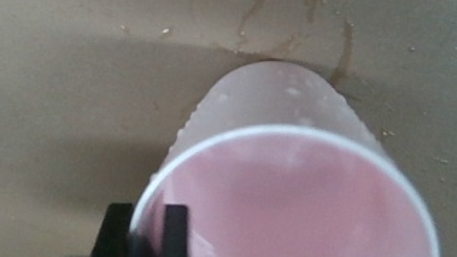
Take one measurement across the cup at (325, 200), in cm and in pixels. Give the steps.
Physical span ≈ 7.2 cm
Edge pixels: (146, 188), (426, 208)
Span in pixels = √((426 - 146)² + (208 - 188)²) = 281 px
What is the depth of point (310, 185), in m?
0.21
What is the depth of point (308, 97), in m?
0.17
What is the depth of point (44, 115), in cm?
21.7
